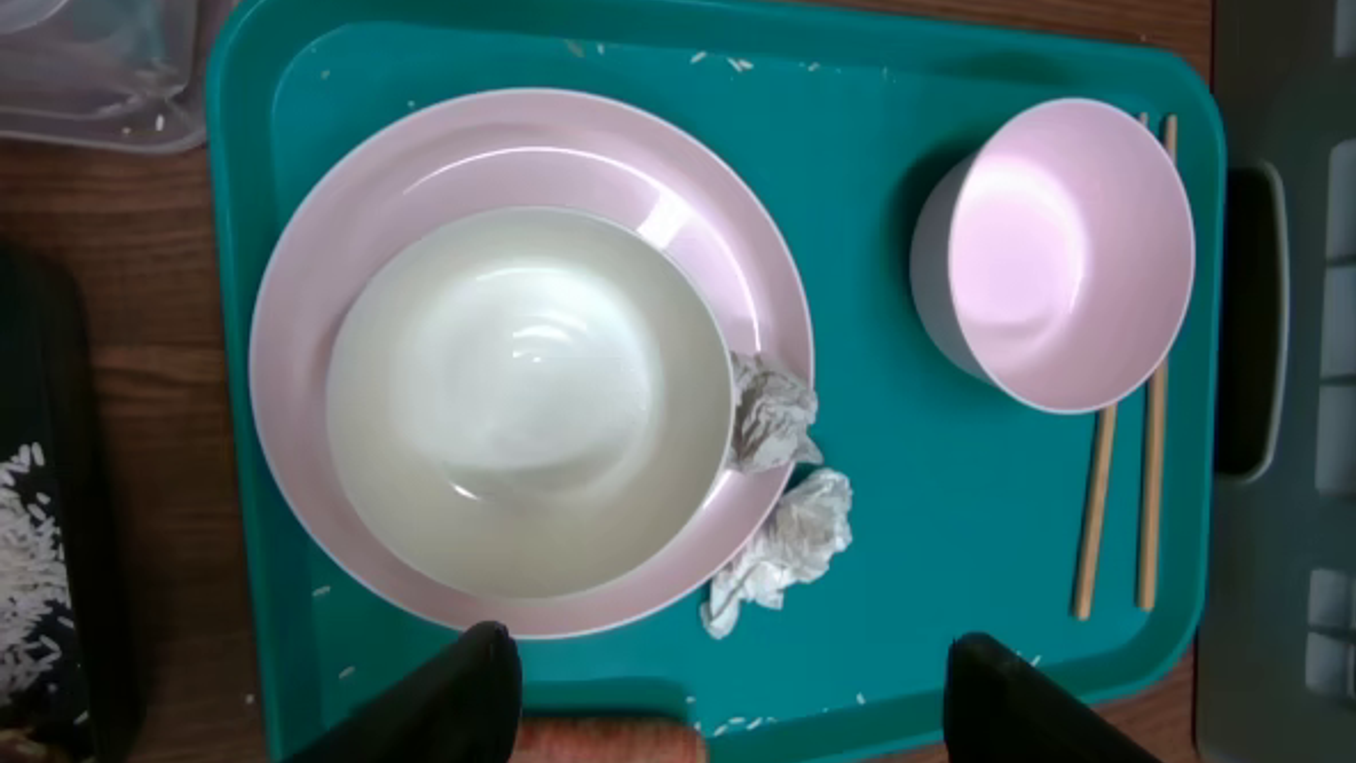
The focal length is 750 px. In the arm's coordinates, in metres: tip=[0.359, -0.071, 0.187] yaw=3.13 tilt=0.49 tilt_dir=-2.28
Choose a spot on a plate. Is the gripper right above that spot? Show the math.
Plate: at (507, 147)
Going straight down, the gripper lands at: (565, 447)
Gap right in the image: about -0.019 m
Gap up in the image: about 0.104 m
Image right, in the arm's axes = (cos(yaw), sin(yaw)) = (cos(3.13), sin(3.13)) = (-1.000, 0.012)
Image up, in the arm's axes = (-sin(yaw), cos(yaw)) = (-0.012, -1.000)
Move = gap right * image right + gap up * image up = -0.019 * (-1.000, 0.012) + 0.104 * (-0.012, -1.000) = (0.018, -0.104) m
New position = tip + move = (0.359, -0.071) + (0.018, -0.104) = (0.377, -0.175) m
Distance to move = sqrt(0.018^2 + (-0.104)^2) = 0.106 m
Lined up (within 0.02 m)? 0.106 >= 0.02, so no
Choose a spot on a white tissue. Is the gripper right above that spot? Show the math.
White tissue: at (802, 537)
Going straight down, the gripper lands at: (565, 447)
Gap right in the image: about 0.082 m
Gap up in the image: about -0.032 m
Image right, in the arm's axes = (cos(yaw), sin(yaw)) = (cos(3.13), sin(3.13)) = (-1.000, 0.012)
Image up, in the arm's axes = (-sin(yaw), cos(yaw)) = (-0.012, -1.000)
Move = gap right * image right + gap up * image up = 0.082 * (-1.000, 0.012) + (-0.032) * (-0.012, -1.000) = (-0.082, 0.033) m
New position = tip + move = (0.359, -0.071) + (-0.082, 0.033) = (0.277, -0.038) m
Distance to move = sqrt((-0.082)^2 + 0.033^2) = 0.088 m
Lined up (within 0.02 m)? 0.088 >= 0.02, so no
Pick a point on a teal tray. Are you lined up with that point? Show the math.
Teal tray: at (841, 134)
Going straight down, the gripper lands at: (565, 447)
Gap right in the image: about 0.110 m
Gap up in the image: about 0.122 m
Image right, in the arm's axes = (cos(yaw), sin(yaw)) = (cos(3.13), sin(3.13)) = (-1.000, 0.012)
Image up, in the arm's axes = (-sin(yaw), cos(yaw)) = (-0.012, -1.000)
Move = gap right * image right + gap up * image up = 0.110 * (-1.000, 0.012) + 0.122 * (-0.012, -1.000) = (-0.111, -0.121) m
New position = tip + move = (0.359, -0.071) + (-0.111, -0.121) = (0.248, -0.192) m
Distance to move = sqrt((-0.111)^2 + (-0.121)^2) = 0.164 m
Lined up (within 0.02 m)? 0.164 >= 0.02, so no
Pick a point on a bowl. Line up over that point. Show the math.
Bowl: at (1057, 239)
Going straight down, the gripper lands at: (565, 447)
Gap right in the image: about 0.215 m
Gap up in the image: about 0.085 m
Image right, in the arm's axes = (cos(yaw), sin(yaw)) = (cos(3.13), sin(3.13)) = (-1.000, 0.012)
Image up, in the arm's axes = (-sin(yaw), cos(yaw)) = (-0.012, -1.000)
Move = gap right * image right + gap up * image up = 0.215 * (-1.000, 0.012) + 0.085 * (-0.012, -1.000) = (-0.216, -0.082) m
New position = tip + move = (0.359, -0.071) + (-0.216, -0.082) = (0.143, -0.153) m
Distance to move = sqrt((-0.216)^2 + (-0.082)^2) = 0.231 m
Lined up before moving (within 0.02 m)? 0.231 >= 0.02, so no
